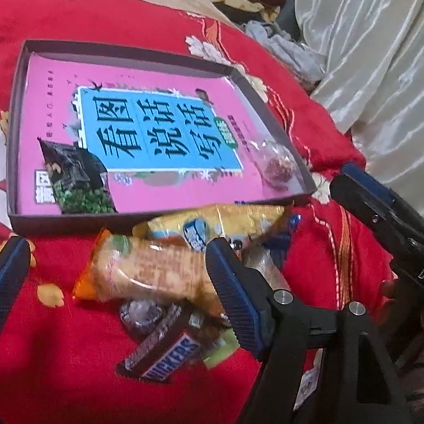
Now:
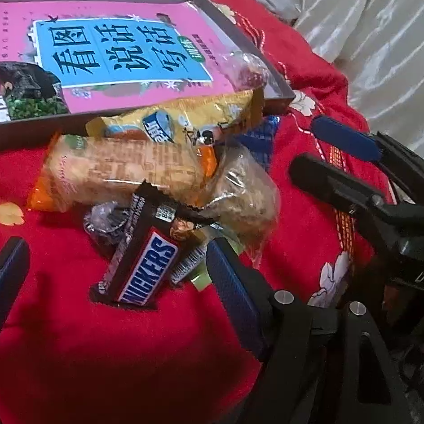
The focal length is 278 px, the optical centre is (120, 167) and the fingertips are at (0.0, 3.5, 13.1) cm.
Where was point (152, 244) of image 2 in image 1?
[181, 342]
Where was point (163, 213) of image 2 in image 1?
[194, 320]
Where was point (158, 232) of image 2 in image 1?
[188, 334]
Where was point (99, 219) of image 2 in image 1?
[136, 313]
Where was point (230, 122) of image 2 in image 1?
[259, 234]
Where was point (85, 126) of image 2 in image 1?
[131, 229]
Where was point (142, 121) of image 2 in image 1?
[182, 227]
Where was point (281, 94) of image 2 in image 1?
[304, 187]
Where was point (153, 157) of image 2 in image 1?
[190, 266]
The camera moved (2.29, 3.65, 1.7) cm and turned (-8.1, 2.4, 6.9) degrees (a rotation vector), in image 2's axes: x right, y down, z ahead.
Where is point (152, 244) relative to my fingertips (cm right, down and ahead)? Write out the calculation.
Same point in image 1: (181, 342)
Lens distortion: too large to triangulate
Estimated depth: about 12.2 cm
Right of the camera = (x - centre x) * depth / focal length = (152 - 120) * 12.2 / 278 = 1.4 cm
Down from the camera = (y - centre y) * depth / focal length = (244 - 167) * 12.2 / 278 = 3.4 cm
From the fingertips = (right, down, depth) - fingertips = (1.4, 3.4, 12.2) - (0.0, 3.5, 13.1) = (1.4, -0.1, -0.9) cm
Between the fingers? yes
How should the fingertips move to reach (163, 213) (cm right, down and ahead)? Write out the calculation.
Same point in image 1: (194, 320)
Lens distortion: too large to triangulate
Estimated depth: about 11.9 cm
Right of the camera = (x - centre x) * depth / focal length = (163 - 120) * 11.9 / 278 = 1.8 cm
Down from the camera = (y - centre y) * depth / focal length = (213 - 167) * 11.9 / 278 = 2.0 cm
From the fingertips = (right, down, depth) - fingertips = (1.8, 2.0, 11.9) - (0.0, 3.5, 13.1) = (1.8, -1.5, -1.2) cm
Between the fingers? maybe
